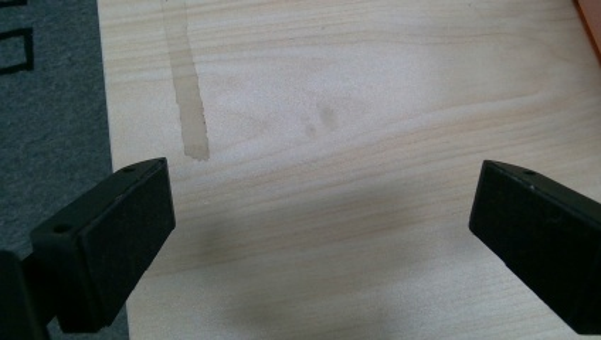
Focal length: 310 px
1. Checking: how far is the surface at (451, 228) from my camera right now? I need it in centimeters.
11.7cm
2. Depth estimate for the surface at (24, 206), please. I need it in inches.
29.5in
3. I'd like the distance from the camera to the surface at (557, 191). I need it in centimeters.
7.0cm
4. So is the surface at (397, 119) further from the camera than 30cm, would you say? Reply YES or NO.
NO
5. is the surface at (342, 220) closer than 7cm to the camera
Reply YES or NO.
NO
